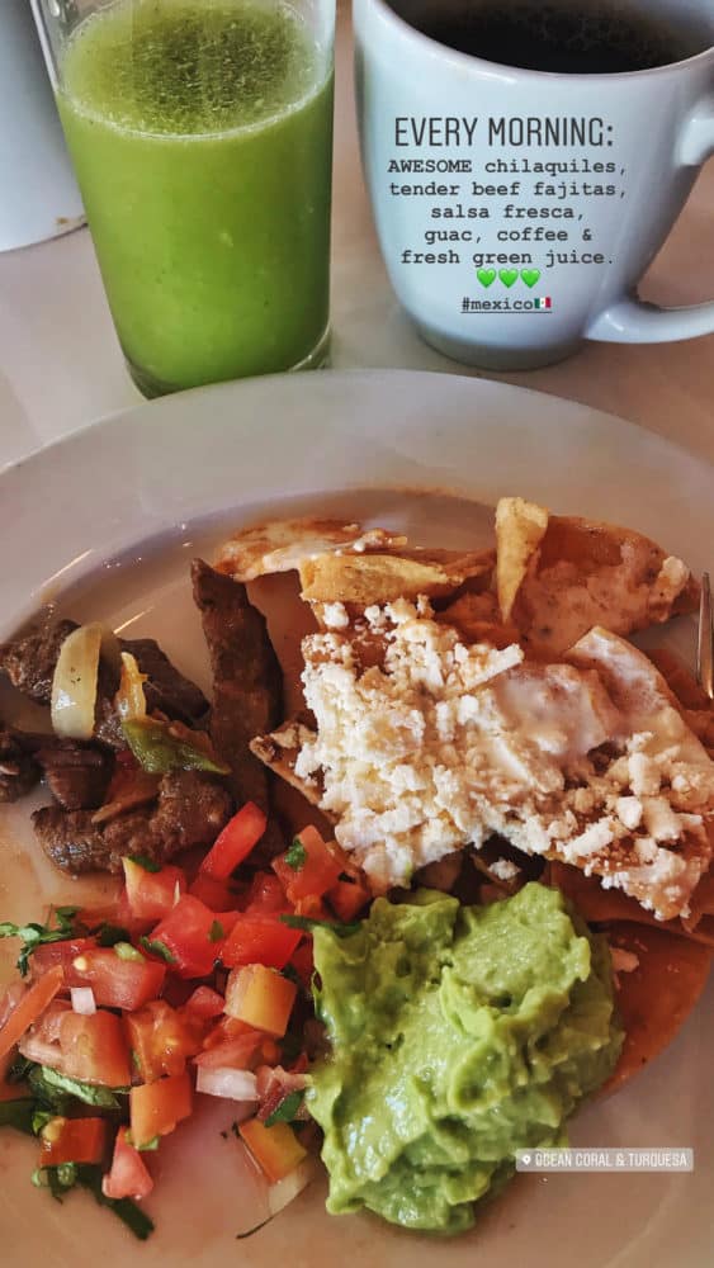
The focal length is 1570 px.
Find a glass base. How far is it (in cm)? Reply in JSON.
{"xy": [165, 389], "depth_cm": 39.3}
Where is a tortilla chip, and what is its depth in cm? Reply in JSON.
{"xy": [389, 576], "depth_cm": 34.0}
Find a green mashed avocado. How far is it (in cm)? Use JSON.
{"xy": [455, 1049], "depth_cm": 28.5}
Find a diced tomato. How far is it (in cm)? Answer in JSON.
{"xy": [116, 978], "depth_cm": 31.1}
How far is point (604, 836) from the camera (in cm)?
30.7
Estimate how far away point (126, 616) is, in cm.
36.2
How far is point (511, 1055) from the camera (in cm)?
28.0
